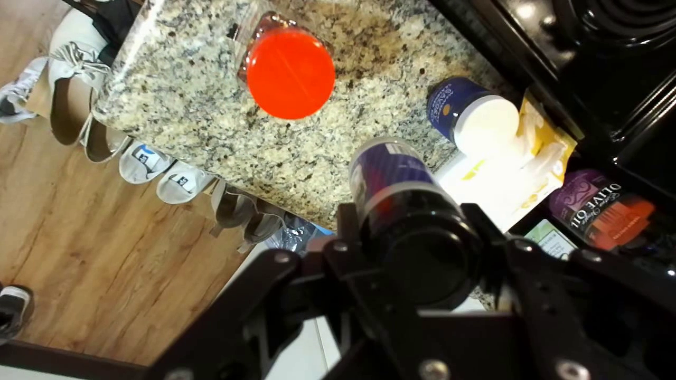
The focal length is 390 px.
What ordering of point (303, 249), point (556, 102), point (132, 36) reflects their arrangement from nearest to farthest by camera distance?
point (132, 36) → point (556, 102) → point (303, 249)

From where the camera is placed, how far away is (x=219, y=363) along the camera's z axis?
0.079m

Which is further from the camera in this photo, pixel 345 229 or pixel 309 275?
pixel 345 229

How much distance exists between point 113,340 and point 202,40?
5.756 feet

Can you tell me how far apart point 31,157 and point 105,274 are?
51.6 centimetres

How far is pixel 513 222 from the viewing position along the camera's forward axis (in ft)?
1.664

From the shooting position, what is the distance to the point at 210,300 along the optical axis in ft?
5.537

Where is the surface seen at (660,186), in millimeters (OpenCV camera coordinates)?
(369, -6, 447)

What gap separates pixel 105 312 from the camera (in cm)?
158.5

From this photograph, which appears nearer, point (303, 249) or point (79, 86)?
point (79, 86)

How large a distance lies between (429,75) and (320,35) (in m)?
0.131

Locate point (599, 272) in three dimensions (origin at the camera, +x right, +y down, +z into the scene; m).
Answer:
(0.075, 0.024, 0.112)

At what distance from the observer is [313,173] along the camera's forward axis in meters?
0.459

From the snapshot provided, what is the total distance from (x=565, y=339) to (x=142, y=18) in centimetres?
38.6

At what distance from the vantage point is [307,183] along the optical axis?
18.26 inches

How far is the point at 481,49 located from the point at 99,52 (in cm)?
60.4

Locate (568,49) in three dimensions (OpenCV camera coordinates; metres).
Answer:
(0.229, -0.143, 0.389)

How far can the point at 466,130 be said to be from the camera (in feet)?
1.251

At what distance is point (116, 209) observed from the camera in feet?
4.457

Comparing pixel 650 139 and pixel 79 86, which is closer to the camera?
pixel 650 139

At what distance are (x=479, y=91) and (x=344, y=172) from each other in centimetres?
17.5

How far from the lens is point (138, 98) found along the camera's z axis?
36.8cm

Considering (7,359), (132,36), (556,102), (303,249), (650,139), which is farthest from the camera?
(7,359)
